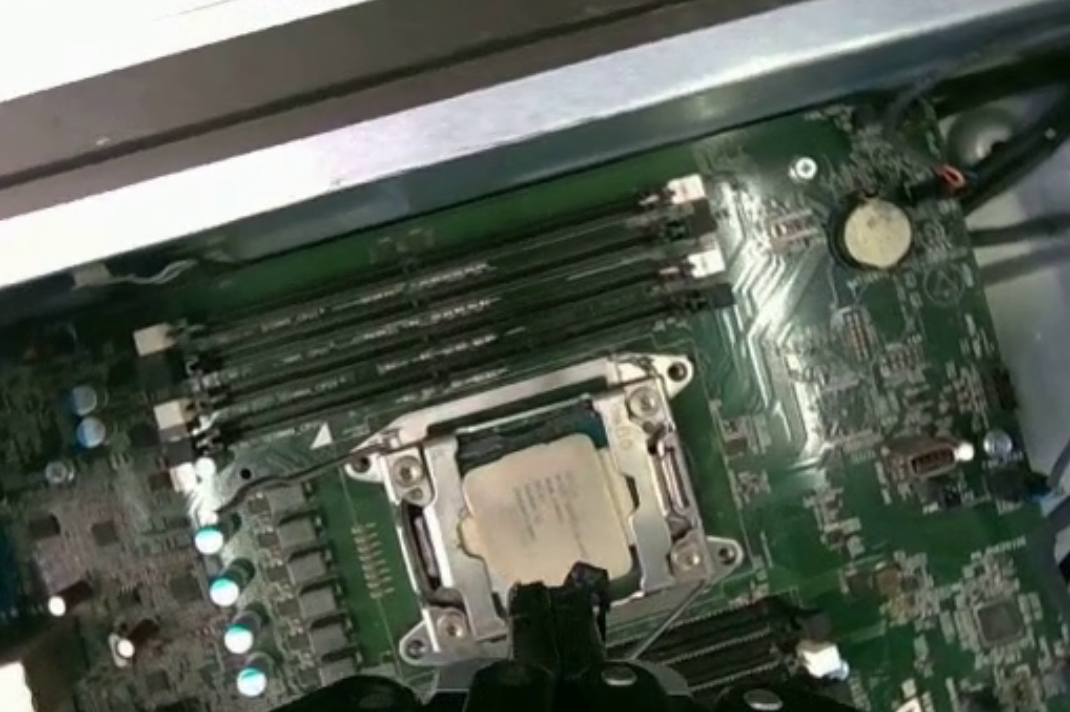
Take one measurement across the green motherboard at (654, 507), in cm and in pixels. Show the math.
Physical size ~ 28.0 cm
Edge pixels: (82, 636), (1013, 427)
Apparent size = sqrt((1013 - 82)**2 + (636 - 427)**2) = 954 px
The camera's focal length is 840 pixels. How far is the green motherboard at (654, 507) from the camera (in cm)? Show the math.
Depth = focal length * physical size / apparent size = 840 * 28.0 / 954 = 24.7 cm
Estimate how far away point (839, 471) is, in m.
0.247
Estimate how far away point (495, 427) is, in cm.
23.8
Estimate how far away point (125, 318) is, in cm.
23.6
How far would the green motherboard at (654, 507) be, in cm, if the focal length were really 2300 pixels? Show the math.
Depth = focal length * physical size / apparent size = 2300 * 28.0 / 954 = 67.5 cm
